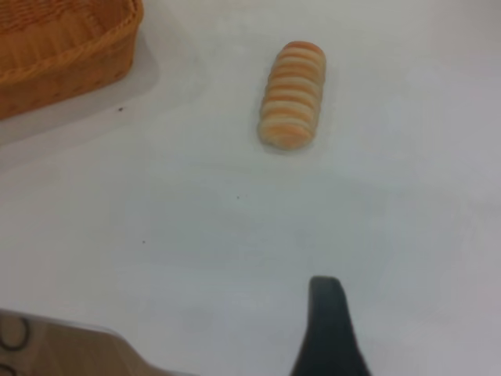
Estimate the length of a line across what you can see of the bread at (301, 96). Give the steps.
True size ≈ 6.1 cm
Endpoints: (266, 90), (321, 100)
Apparent size = √((321 - 266)² + (100 - 90)²) = 56 px
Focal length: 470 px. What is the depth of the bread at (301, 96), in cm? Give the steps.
Depth = focal length × true size / apparent size = 470 × 6.1 / 56 = 51.2 cm
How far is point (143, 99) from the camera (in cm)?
55.8
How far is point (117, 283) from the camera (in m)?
0.445
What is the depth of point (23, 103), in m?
0.513
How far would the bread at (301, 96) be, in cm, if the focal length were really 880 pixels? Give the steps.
Depth = focal length × true size / apparent size = 880 × 6.1 / 56 = 95.9 cm
